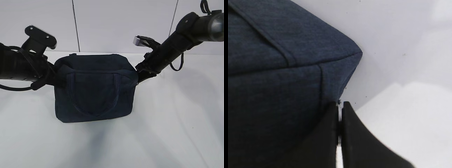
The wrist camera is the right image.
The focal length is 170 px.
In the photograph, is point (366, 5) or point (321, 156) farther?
point (366, 5)

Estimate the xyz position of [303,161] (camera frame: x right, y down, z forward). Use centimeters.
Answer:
(-1.3, 2.8, 5.8)

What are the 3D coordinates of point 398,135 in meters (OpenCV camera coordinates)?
(0.055, 0.056, 0.166)

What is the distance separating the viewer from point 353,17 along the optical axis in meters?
0.181

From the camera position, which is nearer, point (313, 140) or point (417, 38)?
point (313, 140)

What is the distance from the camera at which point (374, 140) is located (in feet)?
0.242

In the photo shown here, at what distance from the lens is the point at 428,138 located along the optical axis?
156mm

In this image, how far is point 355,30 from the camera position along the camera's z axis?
0.181 metres

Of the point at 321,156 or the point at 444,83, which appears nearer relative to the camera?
the point at 321,156

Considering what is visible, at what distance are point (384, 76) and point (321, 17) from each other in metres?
0.097

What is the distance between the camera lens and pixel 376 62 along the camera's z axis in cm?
17.3

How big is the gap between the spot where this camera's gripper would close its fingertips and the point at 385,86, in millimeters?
69

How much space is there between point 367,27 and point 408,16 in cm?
3.9

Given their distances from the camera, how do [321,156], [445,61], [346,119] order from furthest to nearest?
[445,61], [346,119], [321,156]

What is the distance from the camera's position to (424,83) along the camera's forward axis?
0.513ft

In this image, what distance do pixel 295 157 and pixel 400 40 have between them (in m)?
0.140

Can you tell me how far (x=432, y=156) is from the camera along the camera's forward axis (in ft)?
0.508

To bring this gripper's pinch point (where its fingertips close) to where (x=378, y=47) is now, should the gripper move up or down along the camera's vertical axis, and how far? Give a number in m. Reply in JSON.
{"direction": "up", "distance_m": 0.055}

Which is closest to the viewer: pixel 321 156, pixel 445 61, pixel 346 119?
pixel 321 156

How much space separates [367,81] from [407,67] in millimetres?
41

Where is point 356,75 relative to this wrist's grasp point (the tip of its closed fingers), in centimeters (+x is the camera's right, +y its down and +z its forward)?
(1.7, -2.7, 6.1)

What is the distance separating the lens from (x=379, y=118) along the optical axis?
17.3cm

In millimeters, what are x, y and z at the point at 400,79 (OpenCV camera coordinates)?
(57, 2, 164)

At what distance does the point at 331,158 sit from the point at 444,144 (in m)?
0.133

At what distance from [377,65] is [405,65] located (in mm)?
27

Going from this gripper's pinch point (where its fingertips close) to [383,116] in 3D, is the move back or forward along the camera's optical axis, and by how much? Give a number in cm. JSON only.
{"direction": "forward", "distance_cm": 5.0}

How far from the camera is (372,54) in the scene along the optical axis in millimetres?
175
